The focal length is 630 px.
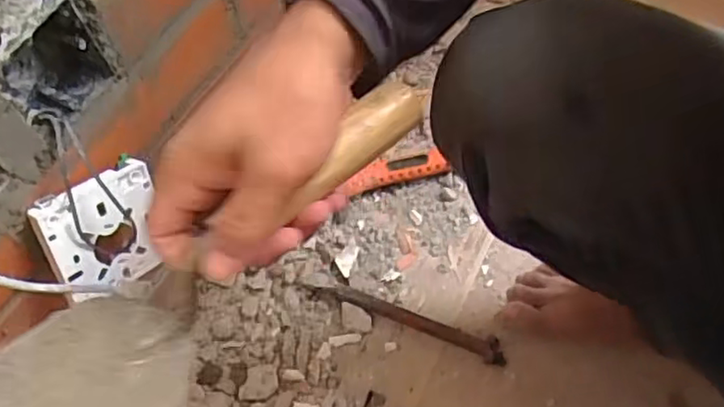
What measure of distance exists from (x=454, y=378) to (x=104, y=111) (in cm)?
39.2

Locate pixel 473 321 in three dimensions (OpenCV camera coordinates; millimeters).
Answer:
(112, 119, 629)

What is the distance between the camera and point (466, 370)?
0.605 metres

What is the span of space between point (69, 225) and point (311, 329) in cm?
27.4

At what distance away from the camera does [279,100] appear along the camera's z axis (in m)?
0.270

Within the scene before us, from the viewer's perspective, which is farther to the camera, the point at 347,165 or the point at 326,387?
the point at 326,387

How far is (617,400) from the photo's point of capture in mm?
592

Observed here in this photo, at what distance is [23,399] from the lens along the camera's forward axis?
28.2cm

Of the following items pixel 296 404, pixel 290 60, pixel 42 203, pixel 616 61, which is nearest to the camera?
pixel 290 60

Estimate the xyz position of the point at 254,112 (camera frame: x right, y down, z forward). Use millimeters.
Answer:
(-46, -39, 270)

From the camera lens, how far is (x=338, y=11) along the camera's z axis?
11.14 inches

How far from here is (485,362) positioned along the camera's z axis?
0.605m

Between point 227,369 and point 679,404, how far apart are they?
1.412 feet

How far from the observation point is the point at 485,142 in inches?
12.32

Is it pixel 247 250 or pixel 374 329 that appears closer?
pixel 247 250

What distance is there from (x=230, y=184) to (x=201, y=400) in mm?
373

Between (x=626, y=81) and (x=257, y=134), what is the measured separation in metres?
0.184

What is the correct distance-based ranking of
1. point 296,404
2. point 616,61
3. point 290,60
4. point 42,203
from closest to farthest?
1. point 290,60
2. point 616,61
3. point 42,203
4. point 296,404

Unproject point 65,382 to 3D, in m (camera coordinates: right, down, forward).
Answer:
(-0.137, 0.083, 0.290)

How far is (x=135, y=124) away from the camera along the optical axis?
1.570 feet

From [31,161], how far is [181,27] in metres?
0.155

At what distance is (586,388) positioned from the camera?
599mm

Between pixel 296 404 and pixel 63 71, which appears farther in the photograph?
pixel 296 404
